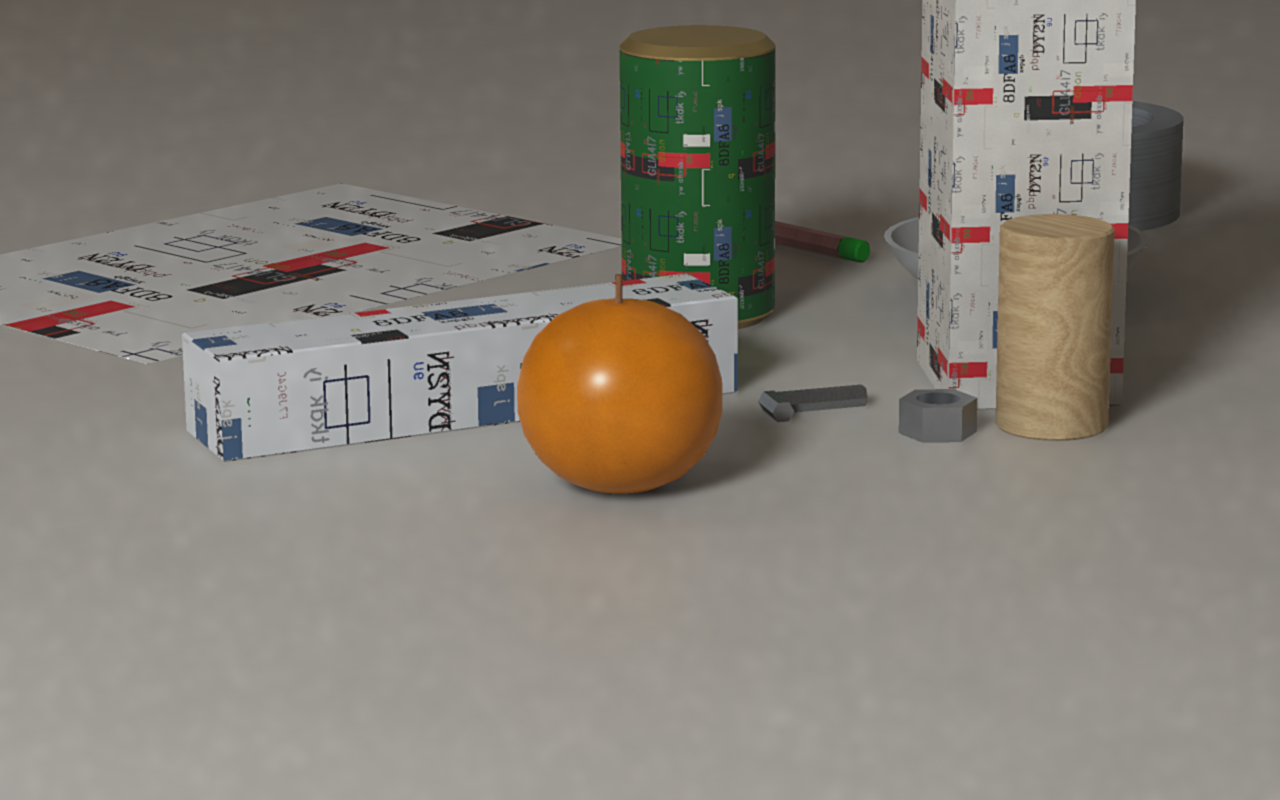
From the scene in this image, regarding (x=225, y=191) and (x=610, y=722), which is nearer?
(x=610, y=722)

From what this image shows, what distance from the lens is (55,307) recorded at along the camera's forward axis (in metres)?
1.408

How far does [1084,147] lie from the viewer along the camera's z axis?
3.977ft

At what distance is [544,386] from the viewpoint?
1111 mm

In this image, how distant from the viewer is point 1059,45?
1.201 meters

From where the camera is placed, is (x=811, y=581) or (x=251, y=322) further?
(x=251, y=322)

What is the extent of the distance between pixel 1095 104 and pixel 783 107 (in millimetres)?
661

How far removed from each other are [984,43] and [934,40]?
0.153 ft

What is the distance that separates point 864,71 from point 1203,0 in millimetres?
380

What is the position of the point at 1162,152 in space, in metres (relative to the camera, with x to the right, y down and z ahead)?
(0.251, -0.119, 1.536)

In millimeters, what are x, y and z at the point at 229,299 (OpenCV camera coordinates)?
(-182, -45, 1419)

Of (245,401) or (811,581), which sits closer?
(811,581)

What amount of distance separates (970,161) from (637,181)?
0.187 meters

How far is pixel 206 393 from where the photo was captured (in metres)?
1.186

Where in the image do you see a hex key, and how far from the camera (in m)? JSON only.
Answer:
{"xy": [811, 400], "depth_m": 1.235}

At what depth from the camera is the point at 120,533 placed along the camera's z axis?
3.600 ft

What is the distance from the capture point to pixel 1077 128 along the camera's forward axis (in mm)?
1210

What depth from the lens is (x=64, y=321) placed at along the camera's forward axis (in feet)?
4.539
